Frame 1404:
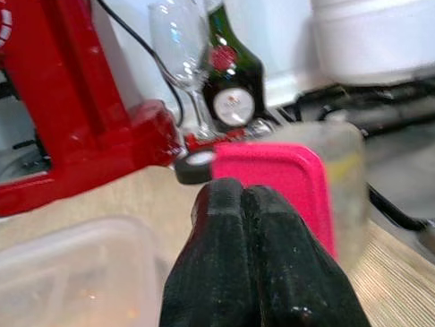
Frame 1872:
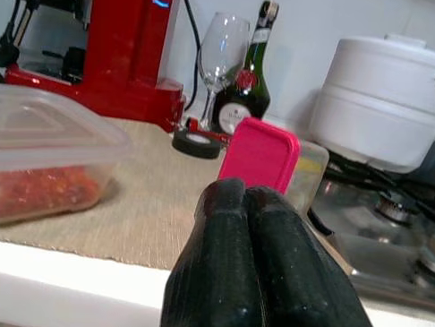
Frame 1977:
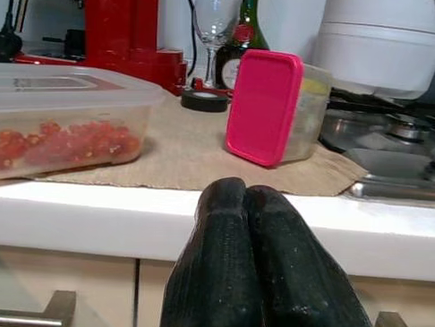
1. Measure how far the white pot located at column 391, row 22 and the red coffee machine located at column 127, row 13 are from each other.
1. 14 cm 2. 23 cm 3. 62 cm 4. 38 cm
4. 38 cm
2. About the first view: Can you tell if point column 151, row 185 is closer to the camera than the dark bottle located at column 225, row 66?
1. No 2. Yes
2. Yes
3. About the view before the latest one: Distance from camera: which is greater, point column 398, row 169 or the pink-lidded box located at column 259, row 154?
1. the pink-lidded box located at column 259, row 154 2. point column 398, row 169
2. point column 398, row 169
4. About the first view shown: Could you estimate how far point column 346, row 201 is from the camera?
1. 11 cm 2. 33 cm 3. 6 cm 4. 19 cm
4. 19 cm
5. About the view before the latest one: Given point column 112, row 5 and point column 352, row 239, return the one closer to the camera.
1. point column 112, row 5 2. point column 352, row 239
2. point column 352, row 239
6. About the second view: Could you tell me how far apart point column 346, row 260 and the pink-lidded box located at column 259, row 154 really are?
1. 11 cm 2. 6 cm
1. 11 cm
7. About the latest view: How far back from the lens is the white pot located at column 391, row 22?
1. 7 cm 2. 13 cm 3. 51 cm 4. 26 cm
3. 51 cm
